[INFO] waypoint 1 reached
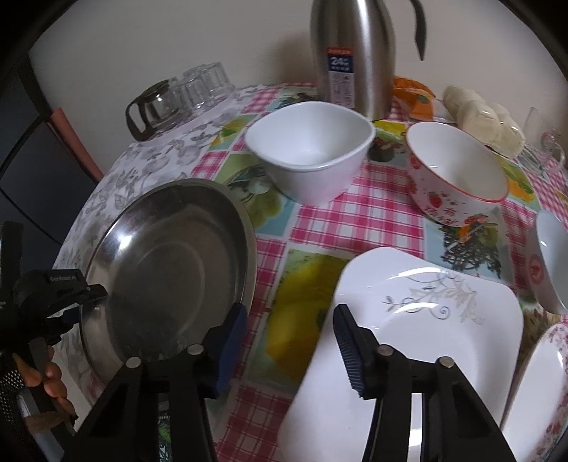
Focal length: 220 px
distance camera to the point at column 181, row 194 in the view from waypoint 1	21.4 cm
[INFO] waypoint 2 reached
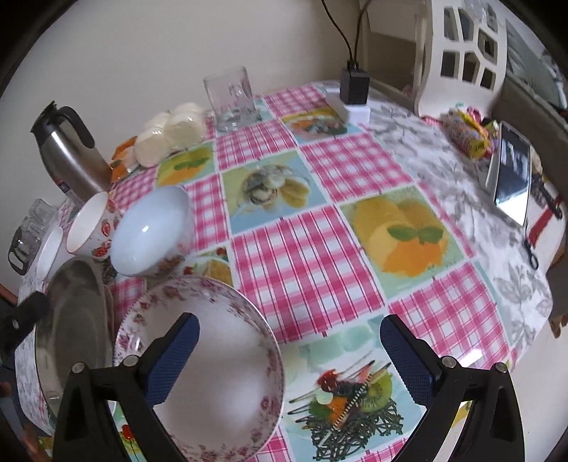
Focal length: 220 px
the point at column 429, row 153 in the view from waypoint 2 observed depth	27.2 cm
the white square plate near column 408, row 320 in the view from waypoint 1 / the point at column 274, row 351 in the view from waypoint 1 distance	10.2 cm
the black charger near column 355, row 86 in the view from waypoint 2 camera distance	27.0 cm
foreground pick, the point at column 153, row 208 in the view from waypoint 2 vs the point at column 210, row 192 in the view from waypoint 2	The point at column 153, row 208 in the view from waypoint 2
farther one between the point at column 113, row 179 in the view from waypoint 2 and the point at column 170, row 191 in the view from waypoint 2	The point at column 113, row 179 in the view from waypoint 2
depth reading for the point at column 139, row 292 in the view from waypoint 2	21.9 cm
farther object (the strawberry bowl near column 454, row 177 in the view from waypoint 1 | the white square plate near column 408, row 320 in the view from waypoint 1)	The strawberry bowl
